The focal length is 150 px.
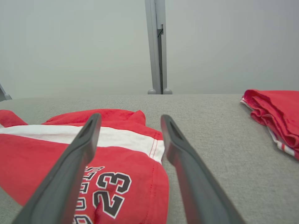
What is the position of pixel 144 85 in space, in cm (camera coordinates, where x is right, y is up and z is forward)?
(-2.1, 12.0, 69.0)

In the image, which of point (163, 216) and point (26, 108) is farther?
point (26, 108)

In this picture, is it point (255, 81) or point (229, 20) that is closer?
point (229, 20)

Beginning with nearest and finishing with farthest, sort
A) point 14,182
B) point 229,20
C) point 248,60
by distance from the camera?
point 14,182
point 229,20
point 248,60

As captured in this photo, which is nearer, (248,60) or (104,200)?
(104,200)

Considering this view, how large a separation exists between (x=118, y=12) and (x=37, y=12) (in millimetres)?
372

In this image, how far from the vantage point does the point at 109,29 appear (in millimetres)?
580

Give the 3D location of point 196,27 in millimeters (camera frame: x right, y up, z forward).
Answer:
(163, 293, 537)

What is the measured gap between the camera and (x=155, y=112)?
1.050 ft

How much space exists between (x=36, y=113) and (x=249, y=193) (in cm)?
45.6

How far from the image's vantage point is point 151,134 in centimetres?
24.0

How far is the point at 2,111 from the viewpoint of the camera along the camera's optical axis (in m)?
0.22

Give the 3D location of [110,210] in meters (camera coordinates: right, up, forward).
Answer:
(-0.032, -0.082, 0.123)

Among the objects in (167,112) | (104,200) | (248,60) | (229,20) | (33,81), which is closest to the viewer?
(104,200)

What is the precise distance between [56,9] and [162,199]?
2.508ft

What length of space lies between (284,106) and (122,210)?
0.28 metres

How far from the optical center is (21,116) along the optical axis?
0.36m

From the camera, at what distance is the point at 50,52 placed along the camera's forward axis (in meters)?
0.68

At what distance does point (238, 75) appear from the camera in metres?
0.60

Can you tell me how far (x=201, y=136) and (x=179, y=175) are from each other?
0.19 metres

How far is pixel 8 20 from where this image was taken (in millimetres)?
619

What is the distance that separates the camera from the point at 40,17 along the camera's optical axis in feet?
1.94

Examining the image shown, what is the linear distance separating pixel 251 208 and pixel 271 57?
0.57m
